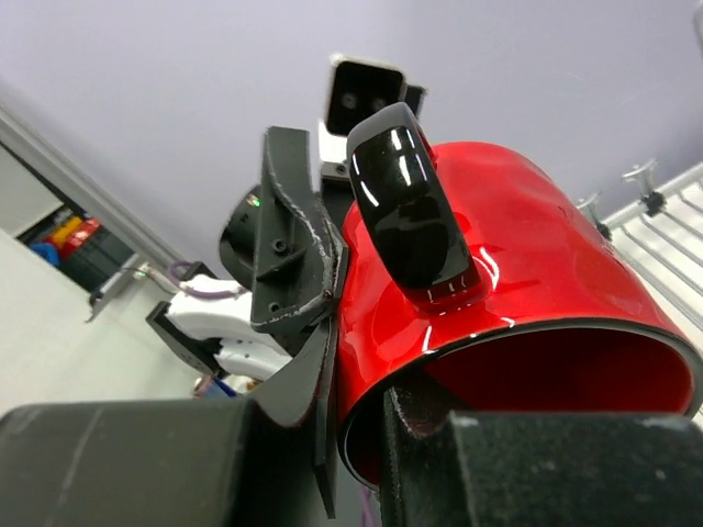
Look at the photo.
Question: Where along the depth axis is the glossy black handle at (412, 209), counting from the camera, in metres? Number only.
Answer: 0.096

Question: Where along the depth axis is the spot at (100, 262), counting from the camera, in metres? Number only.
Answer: 2.569

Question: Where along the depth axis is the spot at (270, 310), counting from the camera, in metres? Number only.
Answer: 0.191

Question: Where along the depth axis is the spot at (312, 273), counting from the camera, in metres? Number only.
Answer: 0.164

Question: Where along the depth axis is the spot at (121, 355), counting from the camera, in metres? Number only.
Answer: 2.444

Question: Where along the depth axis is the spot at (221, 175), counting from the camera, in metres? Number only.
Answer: 0.633

